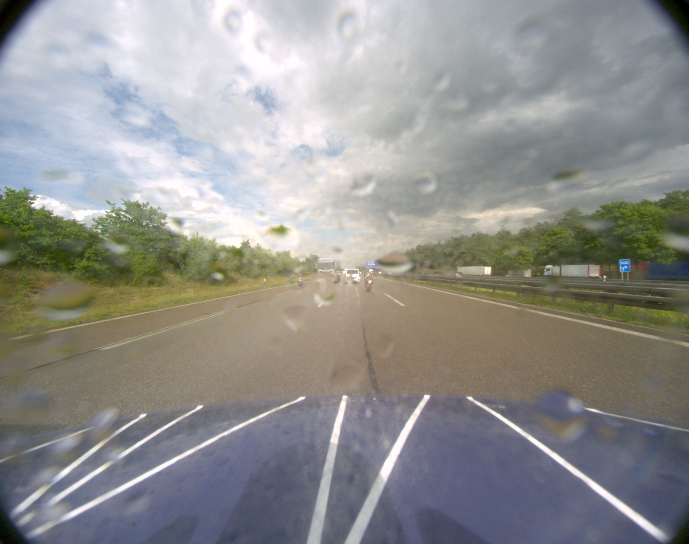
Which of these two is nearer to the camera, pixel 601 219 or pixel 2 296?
pixel 2 296

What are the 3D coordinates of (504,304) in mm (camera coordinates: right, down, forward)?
(7190, 1322, 10955)

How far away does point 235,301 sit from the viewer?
15.4 meters

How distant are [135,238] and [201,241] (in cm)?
637

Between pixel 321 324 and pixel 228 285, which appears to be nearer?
pixel 321 324

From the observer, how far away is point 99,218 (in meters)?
21.6

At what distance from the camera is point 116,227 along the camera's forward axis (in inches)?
836

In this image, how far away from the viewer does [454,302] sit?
39.3 ft

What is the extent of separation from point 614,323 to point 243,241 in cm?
4637

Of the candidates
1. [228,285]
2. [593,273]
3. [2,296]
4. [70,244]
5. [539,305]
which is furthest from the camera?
[593,273]

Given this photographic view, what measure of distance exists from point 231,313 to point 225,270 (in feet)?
70.9

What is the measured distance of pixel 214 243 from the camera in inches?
1061

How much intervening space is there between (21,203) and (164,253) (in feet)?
31.5

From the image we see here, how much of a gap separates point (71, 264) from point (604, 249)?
55.3m

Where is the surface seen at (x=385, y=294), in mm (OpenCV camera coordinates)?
(2683, 1381, 16533)

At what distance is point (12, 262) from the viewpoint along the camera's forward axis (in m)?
13.4

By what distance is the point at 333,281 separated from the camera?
34.1 meters

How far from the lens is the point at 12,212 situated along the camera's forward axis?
47.3 ft

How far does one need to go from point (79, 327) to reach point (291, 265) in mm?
49747

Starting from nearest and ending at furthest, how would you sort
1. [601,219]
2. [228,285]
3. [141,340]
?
[141,340] → [228,285] → [601,219]

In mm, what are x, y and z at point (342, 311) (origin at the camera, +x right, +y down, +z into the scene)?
(-146, 1565, 10234)

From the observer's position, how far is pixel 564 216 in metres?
79.9

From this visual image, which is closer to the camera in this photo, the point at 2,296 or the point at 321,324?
the point at 321,324
